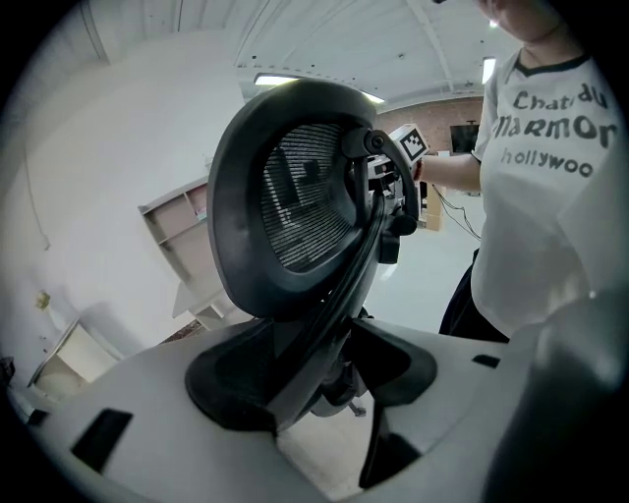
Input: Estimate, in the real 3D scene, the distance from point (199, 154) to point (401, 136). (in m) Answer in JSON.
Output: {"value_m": 1.362}
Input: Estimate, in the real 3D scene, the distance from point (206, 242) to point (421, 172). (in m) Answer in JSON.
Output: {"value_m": 1.395}
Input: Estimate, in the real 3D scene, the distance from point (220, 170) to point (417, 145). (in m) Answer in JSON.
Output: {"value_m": 0.353}
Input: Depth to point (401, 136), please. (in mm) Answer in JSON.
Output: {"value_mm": 230}
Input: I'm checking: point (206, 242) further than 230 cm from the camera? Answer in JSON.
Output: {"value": false}
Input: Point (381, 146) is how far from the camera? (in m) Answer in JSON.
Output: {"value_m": 0.139}
